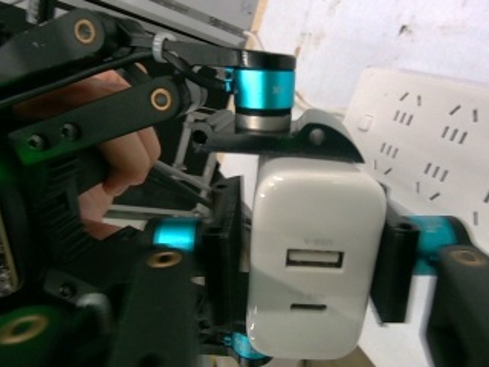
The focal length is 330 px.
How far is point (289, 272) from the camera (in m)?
0.095
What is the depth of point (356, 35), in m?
0.333
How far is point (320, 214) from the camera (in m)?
0.090
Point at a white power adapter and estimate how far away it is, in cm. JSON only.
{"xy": [318, 210], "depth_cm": 8.8}
